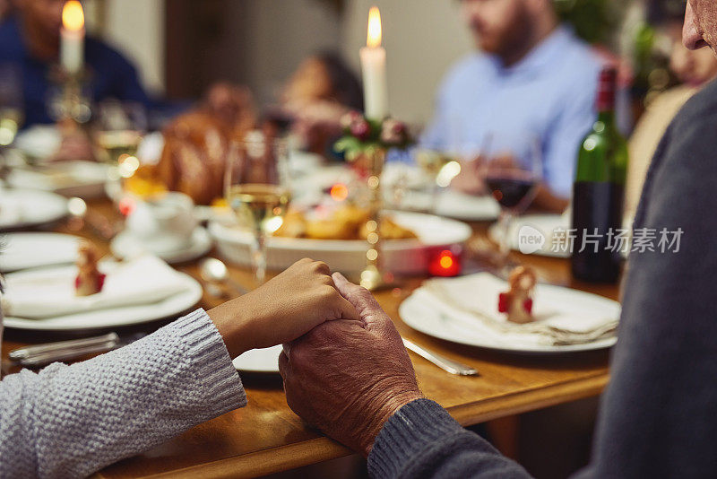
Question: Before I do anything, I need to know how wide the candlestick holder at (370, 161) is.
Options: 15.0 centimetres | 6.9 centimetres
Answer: 6.9 centimetres

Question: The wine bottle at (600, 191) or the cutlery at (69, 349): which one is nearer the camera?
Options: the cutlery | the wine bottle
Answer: the cutlery

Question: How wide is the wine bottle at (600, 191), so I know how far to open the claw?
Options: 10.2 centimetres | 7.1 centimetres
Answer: 7.1 centimetres

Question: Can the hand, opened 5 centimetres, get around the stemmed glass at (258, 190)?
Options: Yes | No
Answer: No

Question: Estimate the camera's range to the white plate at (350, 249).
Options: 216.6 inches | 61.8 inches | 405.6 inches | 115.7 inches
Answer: 61.8 inches

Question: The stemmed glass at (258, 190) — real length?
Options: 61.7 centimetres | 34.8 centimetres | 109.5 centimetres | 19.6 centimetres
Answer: 19.6 centimetres

